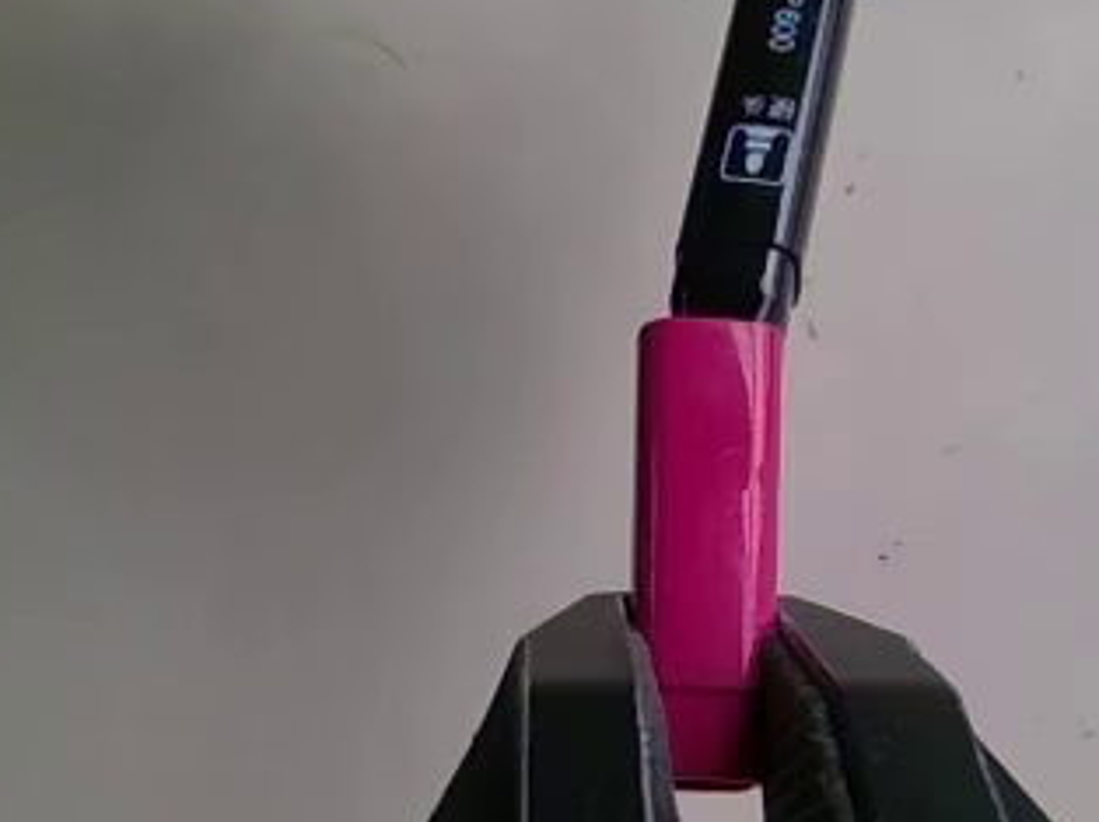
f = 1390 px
[request] Measure the cap @ (708,533) for me, longest side. Tell me briefly. Not visible? Then just say 'skip'.
[reply] around 34 millimetres
